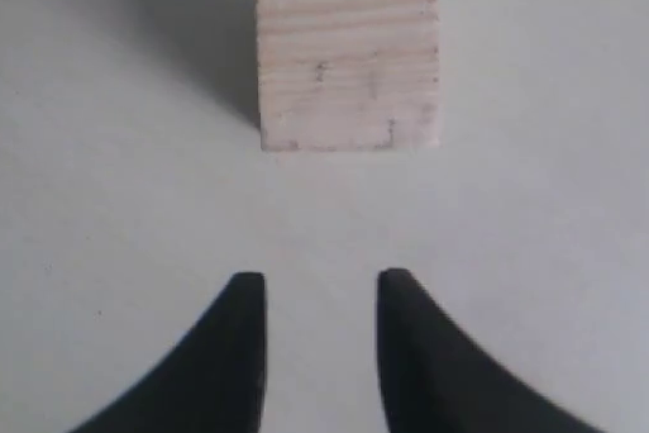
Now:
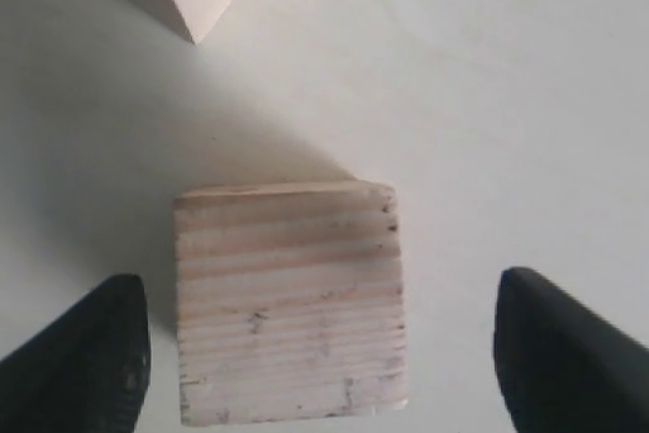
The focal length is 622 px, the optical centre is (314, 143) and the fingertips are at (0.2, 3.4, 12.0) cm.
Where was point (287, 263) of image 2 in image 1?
[345, 25]
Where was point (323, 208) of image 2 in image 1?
out of view
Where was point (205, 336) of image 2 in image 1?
[280, 81]
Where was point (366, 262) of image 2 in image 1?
[409, 26]
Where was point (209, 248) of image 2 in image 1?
[282, 10]
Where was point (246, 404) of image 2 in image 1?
[311, 135]
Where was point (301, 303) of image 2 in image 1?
[356, 58]
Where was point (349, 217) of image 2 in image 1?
out of view
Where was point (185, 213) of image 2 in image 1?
out of view
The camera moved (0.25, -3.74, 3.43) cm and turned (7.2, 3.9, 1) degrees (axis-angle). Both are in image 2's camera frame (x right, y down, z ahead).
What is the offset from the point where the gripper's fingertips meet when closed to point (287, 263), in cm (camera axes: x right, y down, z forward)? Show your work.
Same point in image 1: (345, 25)
Lens distortion: small
Corrected for the turn = (345, 25) rotated by (-7.2, -3.9, -1) degrees = (301, 104)
Parallax in y = 104 - 263 = -159 px
Pixels from centre = 104 - 143 = -39 px
Depth = (focal length * move down - pixels from centre * move ahead) / parallax = (622 * (-3.74) - (-39) * 3.43) / (-159) = (-2326.28 - (-133.77)) / (-159) = -2192.51 / (-159) = 13.8 cm
Right of the camera = (x - centre x) * depth / focal length = (287 - 314) * 13.8 / 622 = -0.6 cm
Down from the camera = (y - centre y) * depth / focal length = (263 - 143) * 13.8 / 622 = 2.7 cm
Offset = (right, down, depth) - fingertips = (-0.6, 2.7, 13.8) - (0.2, 3.4, 12.0) = (-0.8, -0.7, 1.8) cm
Would closing now pinch that exact spot? no
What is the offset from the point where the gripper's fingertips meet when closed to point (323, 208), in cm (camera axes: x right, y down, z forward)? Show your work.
Same point in image 1: out of view, so can't triangulate
Depth: about 14.1 cm
Right of the camera = (x - centre x) * depth / focal length = (323 - 314) * 14.1 / 622 = 0.2 cm
Down from the camera = (y - centre y) * depth / focal length = (208 - 143) * 14.1 / 622 = 1.5 cm
Offset = (right, down, depth) - fingertips = (0.2, 1.5, 14.1) - (0.2, 3.4, 12.0) = (0.0, -1.9, 2.1) cm
Would closing now pinch that exact spot? no
